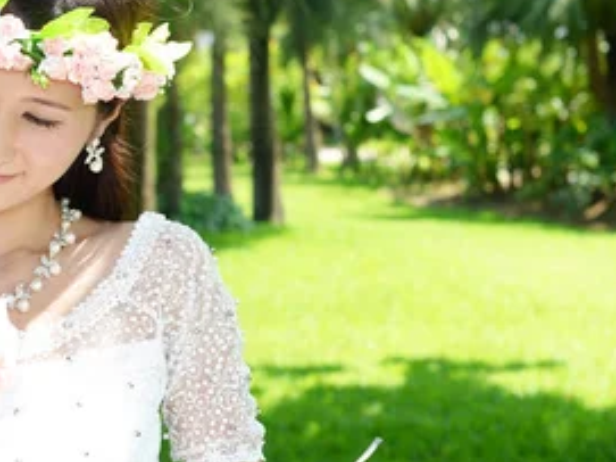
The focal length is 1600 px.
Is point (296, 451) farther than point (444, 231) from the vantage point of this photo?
No

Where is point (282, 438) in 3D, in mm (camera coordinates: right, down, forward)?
(-112, 923, 7135)

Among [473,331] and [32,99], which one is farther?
[473,331]

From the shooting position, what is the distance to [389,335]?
10749mm

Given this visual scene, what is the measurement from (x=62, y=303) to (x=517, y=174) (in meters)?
23.7

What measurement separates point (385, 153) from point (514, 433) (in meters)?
22.0

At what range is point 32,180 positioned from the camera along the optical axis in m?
2.03

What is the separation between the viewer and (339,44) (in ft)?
65.6

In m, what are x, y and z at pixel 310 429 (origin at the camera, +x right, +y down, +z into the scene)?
(0.01, 0.90, 7.30)

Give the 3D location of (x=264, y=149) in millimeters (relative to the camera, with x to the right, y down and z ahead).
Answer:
(-532, -1007, 19635)

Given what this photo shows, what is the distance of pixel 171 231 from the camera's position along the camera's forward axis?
215 cm

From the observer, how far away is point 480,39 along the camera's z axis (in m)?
23.4

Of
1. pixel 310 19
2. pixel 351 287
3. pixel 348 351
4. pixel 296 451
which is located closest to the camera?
pixel 296 451

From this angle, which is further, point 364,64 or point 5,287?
point 364,64

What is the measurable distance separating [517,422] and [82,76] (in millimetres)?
5827

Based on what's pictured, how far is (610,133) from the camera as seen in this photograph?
21.0m

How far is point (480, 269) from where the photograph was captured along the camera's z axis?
1489 centimetres

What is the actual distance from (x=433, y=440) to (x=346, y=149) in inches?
1014

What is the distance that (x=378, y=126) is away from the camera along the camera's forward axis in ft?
96.1

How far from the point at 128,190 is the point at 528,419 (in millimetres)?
5568

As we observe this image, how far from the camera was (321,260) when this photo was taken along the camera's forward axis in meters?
15.6

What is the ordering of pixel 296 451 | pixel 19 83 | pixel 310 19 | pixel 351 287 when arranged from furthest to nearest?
pixel 310 19
pixel 351 287
pixel 296 451
pixel 19 83

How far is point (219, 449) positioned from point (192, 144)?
39.0m
